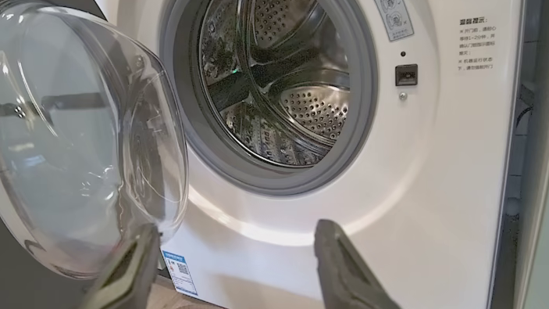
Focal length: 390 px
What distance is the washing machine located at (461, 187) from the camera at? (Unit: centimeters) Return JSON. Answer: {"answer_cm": 43.5}
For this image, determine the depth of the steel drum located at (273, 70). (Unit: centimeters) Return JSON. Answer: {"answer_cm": 84.2}
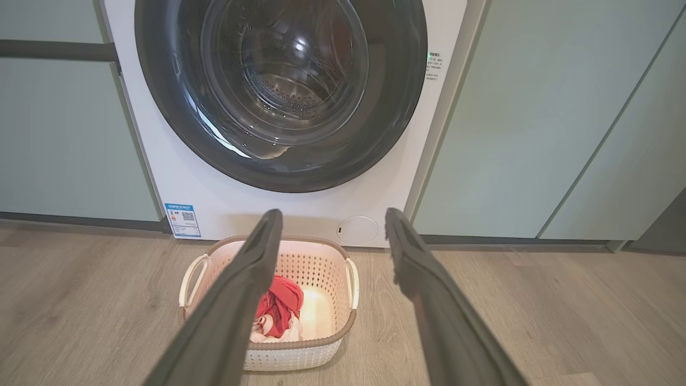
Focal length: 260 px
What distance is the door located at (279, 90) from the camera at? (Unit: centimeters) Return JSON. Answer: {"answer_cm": 51.8}
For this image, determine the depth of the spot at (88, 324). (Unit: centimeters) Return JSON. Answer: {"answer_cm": 52.2}
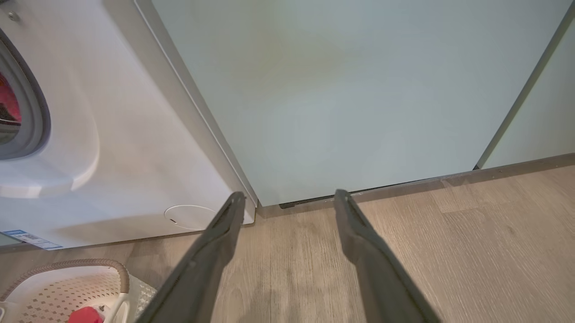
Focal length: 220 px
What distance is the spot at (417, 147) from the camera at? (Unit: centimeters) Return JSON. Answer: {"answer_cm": 34.7}
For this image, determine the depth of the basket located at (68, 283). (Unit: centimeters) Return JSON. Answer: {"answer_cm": 39.6}
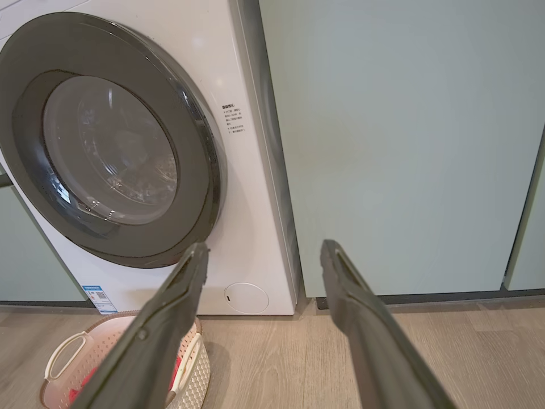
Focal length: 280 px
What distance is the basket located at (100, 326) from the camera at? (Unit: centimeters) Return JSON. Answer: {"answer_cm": 60.9}
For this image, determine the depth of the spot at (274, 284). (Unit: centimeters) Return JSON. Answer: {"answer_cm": 64.9}
